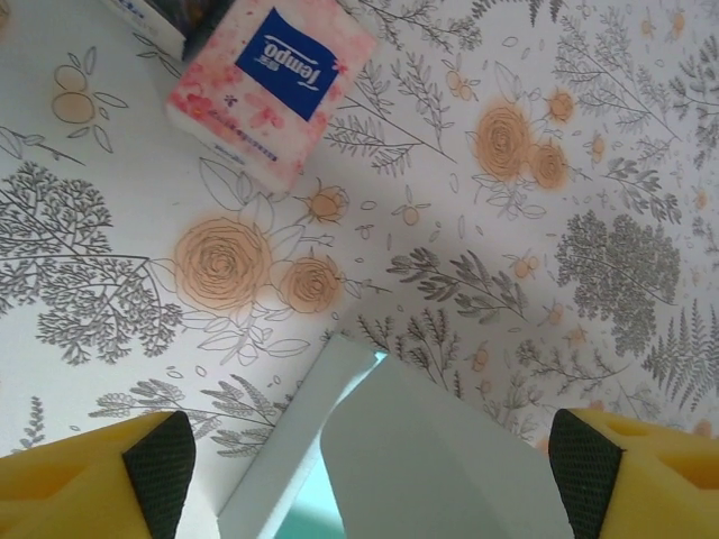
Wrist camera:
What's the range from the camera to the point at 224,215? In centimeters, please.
Close to 18.5 centimeters.
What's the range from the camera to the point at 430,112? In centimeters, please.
Close to 22.9 centimeters.
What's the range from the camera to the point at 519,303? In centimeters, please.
Close to 27.5 centimeters.
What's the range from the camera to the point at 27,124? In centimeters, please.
Close to 15.1 centimeters.
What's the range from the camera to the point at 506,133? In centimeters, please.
Close to 25.6 centimeters.
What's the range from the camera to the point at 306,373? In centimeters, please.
Close to 21.0 centimeters.
